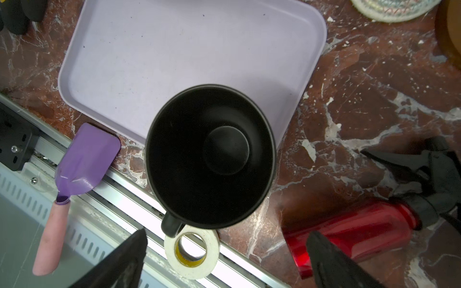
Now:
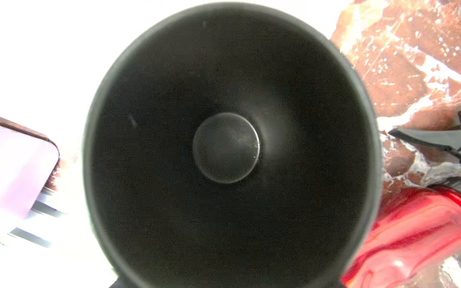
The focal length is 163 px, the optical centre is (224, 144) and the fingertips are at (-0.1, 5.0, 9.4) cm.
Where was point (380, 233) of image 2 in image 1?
[335, 227]
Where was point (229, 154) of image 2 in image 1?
[227, 155]
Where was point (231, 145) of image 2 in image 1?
[229, 149]
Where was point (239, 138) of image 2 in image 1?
[235, 145]
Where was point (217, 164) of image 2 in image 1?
[217, 161]
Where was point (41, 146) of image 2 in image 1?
[111, 139]
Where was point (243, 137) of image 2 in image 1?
[241, 144]
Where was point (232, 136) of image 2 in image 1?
[230, 143]
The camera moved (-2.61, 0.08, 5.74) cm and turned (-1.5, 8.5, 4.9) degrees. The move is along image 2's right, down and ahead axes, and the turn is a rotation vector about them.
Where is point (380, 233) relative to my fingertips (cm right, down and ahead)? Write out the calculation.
In image 1: (335, 227)
Lens distortion: small
Corrected for the turn = (335, 227) rotated by (1.5, -8.5, -4.9) degrees = (307, 207)
Shift in x = 307 - 380 = -73 px
Pixels from centre = 307 - 224 = 83 px
Depth = (focal length × move right - pixels from centre × move ahead) / shift = (163 × (-2.61) - 83 × 5.74) / (-73) = (-425.43 - 476.42) / (-73) = -901.85 / (-73) = 12.4 cm
Right of the camera ≈ 12.0 cm
Down from the camera ≈ 6.4 cm
From the fingertips = (right, down, depth) - fingertips = (12.0, 6.4, 12.4) - (-0.1, 5.0, 9.4) = (12.1, 1.4, 3.0) cm
Would closing now pinch that exact spot? no
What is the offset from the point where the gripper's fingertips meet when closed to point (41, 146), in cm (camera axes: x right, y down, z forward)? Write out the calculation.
In image 1: (111, 139)
Lens distortion: small
Corrected for the turn = (111, 139) rotated by (1.5, -8.5, -4.9) degrees = (71, 146)
Shift in x = 71 - 41 = 30 px
Pixels from centre = 71 - 224 = -153 px
Depth = (focal length × move right - pixels from centre × move ahead) / shift = (163 × (-2.61) - (-153) × 5.74) / 30 = (-425.43 - (-878.22)) / 30 = 452.79 / 30 = 15.1 cm
Right of the camera = (x - centre x) × depth / focal length = (41 - 224) × 15.1 / 163 = -17.0 cm
Down from the camera = (y - centre y) × depth / focal length = (146 - 144) × 15.1 / 163 = 0.2 cm
From the fingertips = (right, down, depth) - fingertips = (-17.0, 0.2, 15.1) - (-0.1, 5.0, 9.4) = (-16.9, -4.8, 5.7) cm
Would closing now pinch that exact spot? no
